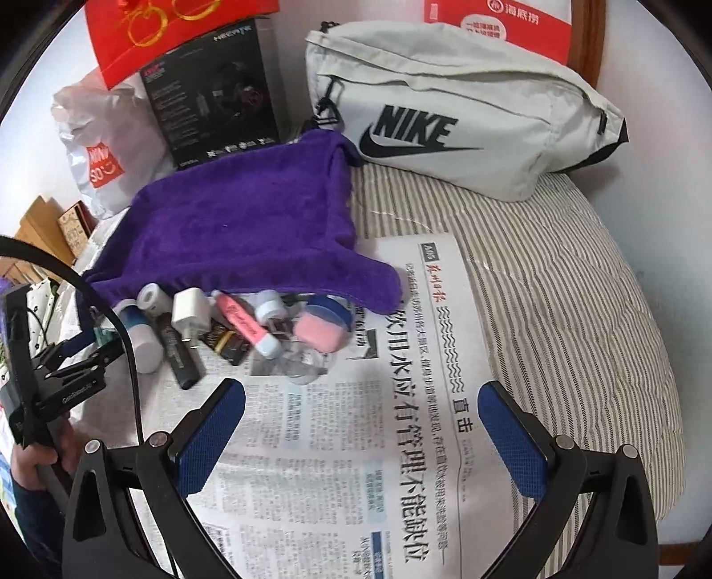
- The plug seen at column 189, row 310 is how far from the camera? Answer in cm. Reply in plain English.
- The z-distance from the camera to the plug seen at column 189, row 310 is 17.9 cm.
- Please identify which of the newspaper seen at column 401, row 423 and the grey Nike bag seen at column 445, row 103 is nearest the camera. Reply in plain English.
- Comparing the newspaper seen at column 401, row 423 with the grey Nike bag seen at column 445, row 103, the nearer to the camera is the newspaper.
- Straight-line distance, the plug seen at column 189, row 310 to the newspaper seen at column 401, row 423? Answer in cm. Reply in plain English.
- In the real scene, the plug seen at column 189, row 310 and the newspaper seen at column 401, row 423 are separated by 17.2 cm, point to point.
